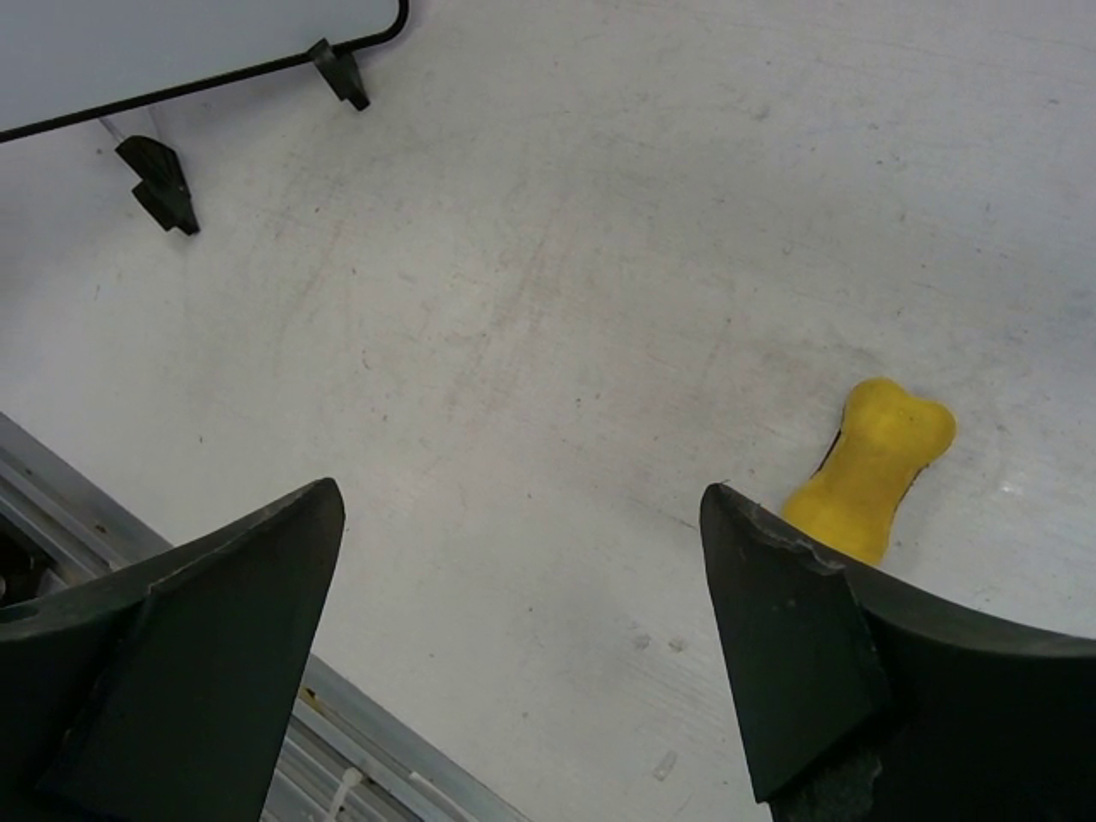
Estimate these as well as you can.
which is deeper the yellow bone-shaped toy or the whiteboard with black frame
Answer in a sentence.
The whiteboard with black frame is further.
